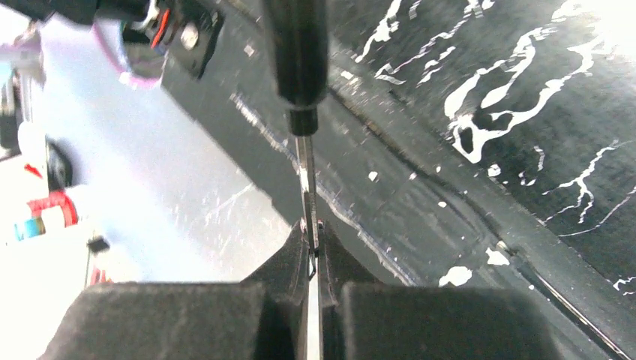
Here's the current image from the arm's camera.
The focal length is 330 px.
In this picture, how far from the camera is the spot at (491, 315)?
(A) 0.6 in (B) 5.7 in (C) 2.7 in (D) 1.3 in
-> D
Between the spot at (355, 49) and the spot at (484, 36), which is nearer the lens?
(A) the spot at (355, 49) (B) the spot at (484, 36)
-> B
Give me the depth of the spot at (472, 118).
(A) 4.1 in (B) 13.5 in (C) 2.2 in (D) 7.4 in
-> D
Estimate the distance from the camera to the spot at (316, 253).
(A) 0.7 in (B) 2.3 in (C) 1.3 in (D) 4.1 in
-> D
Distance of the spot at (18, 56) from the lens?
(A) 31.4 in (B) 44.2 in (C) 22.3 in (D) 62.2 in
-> C
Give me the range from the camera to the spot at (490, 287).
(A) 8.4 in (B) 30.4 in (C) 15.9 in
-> A
